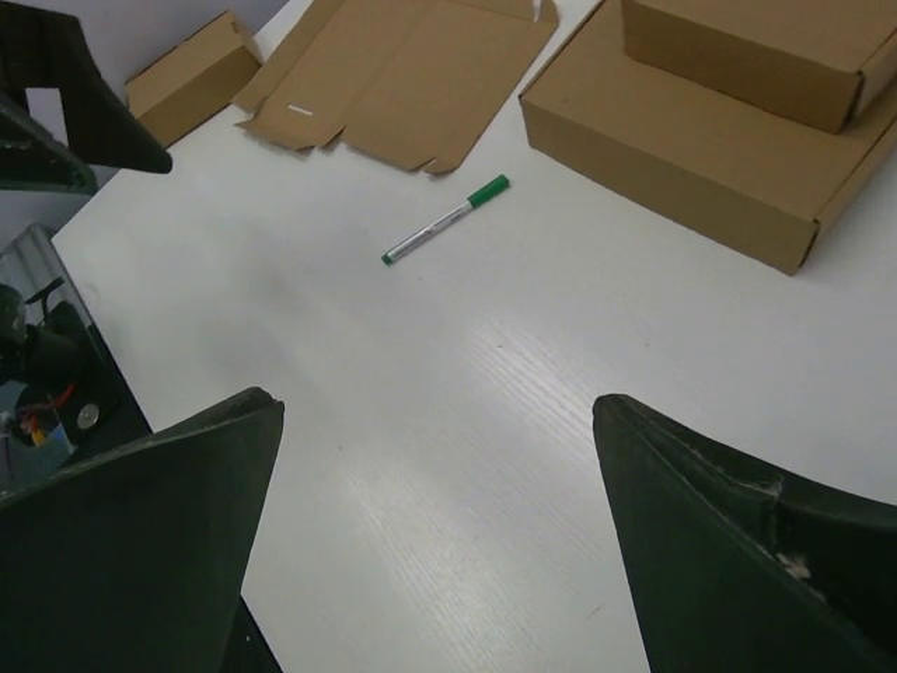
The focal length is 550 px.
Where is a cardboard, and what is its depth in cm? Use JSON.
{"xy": [758, 181], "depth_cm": 37.5}
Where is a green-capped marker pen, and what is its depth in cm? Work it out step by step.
Pixel: (487, 192)
Edges: (383, 262), (507, 179)
Span in pixels = √((507 - 383)² + (262 - 179)²) = 149 px
Physical span ≈ 14.1 cm
Depth = focal length · physical span / span in pixels = 550 · 14.1 / 149 = 52.0 cm
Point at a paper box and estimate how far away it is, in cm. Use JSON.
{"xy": [810, 62], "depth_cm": 34.5}
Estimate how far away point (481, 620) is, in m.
0.390
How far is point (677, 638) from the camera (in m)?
0.099
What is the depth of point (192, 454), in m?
0.097
